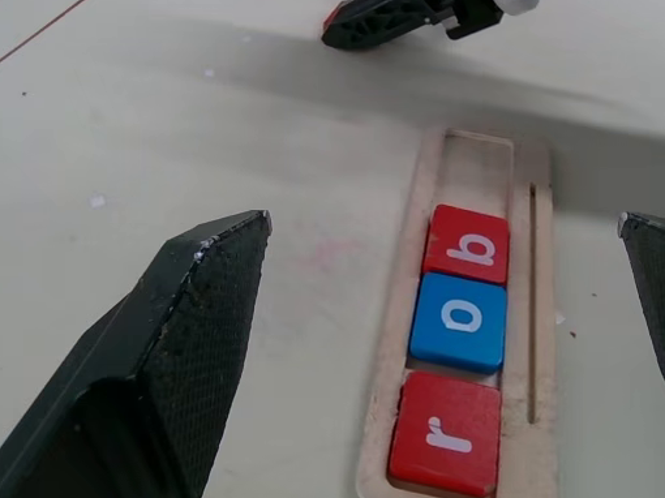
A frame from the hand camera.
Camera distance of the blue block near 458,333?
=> 6.4 inches
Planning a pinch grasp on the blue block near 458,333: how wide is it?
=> 1.2 inches
